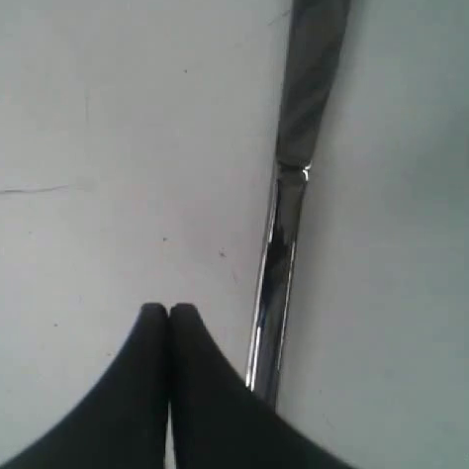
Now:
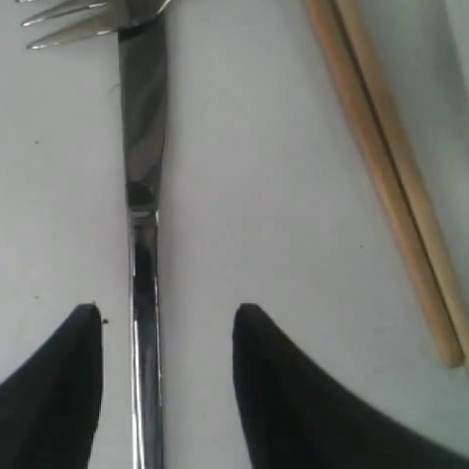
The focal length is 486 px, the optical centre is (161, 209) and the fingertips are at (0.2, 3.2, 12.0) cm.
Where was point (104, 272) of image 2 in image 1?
[238, 227]
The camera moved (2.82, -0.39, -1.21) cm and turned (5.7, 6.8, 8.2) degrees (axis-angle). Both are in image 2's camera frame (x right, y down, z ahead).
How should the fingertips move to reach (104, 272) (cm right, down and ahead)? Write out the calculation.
In image 1: (238, 227)
Lens distortion: small
Corrected for the turn = (238, 227) rotated by (-5.7, -6.8, -8.2) degrees = (185, 268)
Disparity in x = 185 - 104 = 81 px
Pixels from centre = 185 - 161 = 24 px
Depth = (focal length * move right - pixels from centre * move ahead) / disparity = (486 * 2.82 - 24 * (-1.21)) / 81 = (1370.52 - (-29.04)) / 81 = 1399.56 / 81 = 17.3 cm
Right of the camera = (x - centre x) * depth / focal length = (104 - 161) * 17.3 / 486 = -2.0 cm
Down from the camera = (y - centre y) * depth / focal length = (272 - 209) * 17.3 / 486 = 2.2 cm
Offset = (right, down, depth) - fingertips = (-2.0, 2.2, 17.3) - (0.2, 3.2, 12.0) = (-2.2, -1.0, 5.3) cm
Would the fingertips close on that exact spot? no
